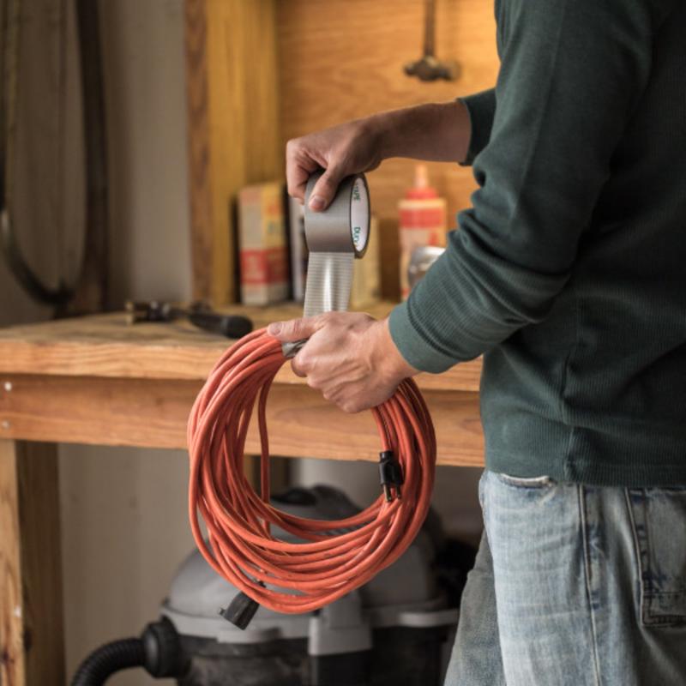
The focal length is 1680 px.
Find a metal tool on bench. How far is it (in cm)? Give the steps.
Pixel: (191, 315)
Opposite edges: (126, 307), (251, 327)
Span in the image = sqrt((251 - 126)^2 + (327 - 307)^2) = 127 px
Real span: about 17.9 cm
Depth = focal length * real span / span in the image = 1680 * 17.9 / 127 = 236.8 cm
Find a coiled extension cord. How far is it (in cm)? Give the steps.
Pixel: (255, 512)
Opposite edges: (190, 417), (394, 561)
Span in the image = sqrt((394 - 190)^2 + (561 - 417)^2) = 250 px
Real span: about 27.5 cm
Depth = focal length * real span / span in the image = 1680 * 27.5 / 250 = 184.8 cm
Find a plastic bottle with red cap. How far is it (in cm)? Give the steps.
Pixel: (420, 221)
Opposite edges: (405, 298), (425, 165)
Span in the image = sqrt((425 - 405)^2 + (298 - 165)^2) = 134 px
Real span: about 21.4 cm
Depth = focal length * real span / span in the image = 1680 * 21.4 / 134 = 268.3 cm
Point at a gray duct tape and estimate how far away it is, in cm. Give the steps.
Pixel: (334, 247)
Opposite edges: (293, 355), (353, 175)
Span in the image = sqrt((353 - 293)^2 + (355 - 175)^2) = 190 px
Real span: about 20.7 cm
Depth = focal length * real span / span in the image = 1680 * 20.7 / 190 = 183.0 cm
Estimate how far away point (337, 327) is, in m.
1.69
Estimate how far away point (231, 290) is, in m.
2.77
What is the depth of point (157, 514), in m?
2.92
